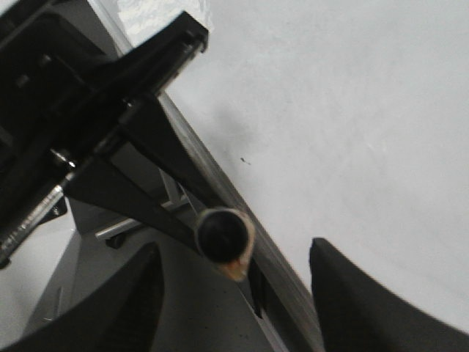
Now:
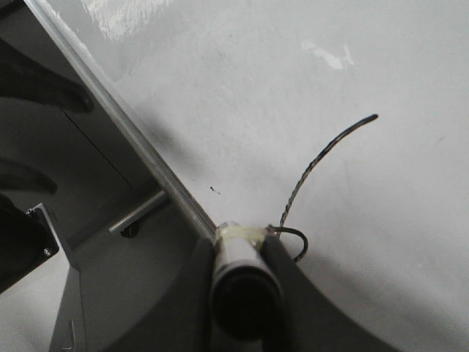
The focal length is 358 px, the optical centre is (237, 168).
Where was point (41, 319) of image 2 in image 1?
[34, 276]
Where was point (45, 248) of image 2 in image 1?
[55, 207]
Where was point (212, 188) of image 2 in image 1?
[242, 159]
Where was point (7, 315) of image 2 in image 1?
hidden
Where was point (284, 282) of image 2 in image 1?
on the gripper
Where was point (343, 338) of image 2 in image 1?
on the gripper
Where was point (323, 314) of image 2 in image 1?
on the gripper
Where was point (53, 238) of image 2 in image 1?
[64, 200]
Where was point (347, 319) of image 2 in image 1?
on the gripper
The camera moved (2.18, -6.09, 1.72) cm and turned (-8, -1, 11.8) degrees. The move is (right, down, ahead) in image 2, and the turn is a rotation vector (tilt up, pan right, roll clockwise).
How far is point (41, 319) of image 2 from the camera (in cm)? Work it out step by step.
Same point in image 1: (34, 276)
Lens distortion: small
Without the rotation = (34, 276) rotated by (8, 1, -11.8) degrees = (70, 259)
Shift in y = 259 - 319 = -60 px
Pixels from centre = 259 - 168 = 91 px
Depth = (focal length * move down - pixels from centre * move ahead) / shift = (358 * (-6.09) - 91 * 1.72) / (-60) = (-2180.22 - 156.52) / (-60) = -2336.74 / (-60) = 38.9 cm
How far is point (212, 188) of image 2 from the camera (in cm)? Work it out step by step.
Same point in image 1: (242, 159)
Lens distortion: small
Without the rotation = (242, 159) rotated by (8, 1, -11.8) degrees = (241, 107)
Shift in y = 107 - 188 = -81 px
Pixels from centre = 107 - 168 = -61 px
Depth = (focal length * move down - pixels from centre * move ahead) / shift = (358 * (-6.09) - (-61) * 1.72) / (-81) = (-2180.22 - (-104.92)) / (-81) = -2075.3 / (-81) = 25.6 cm
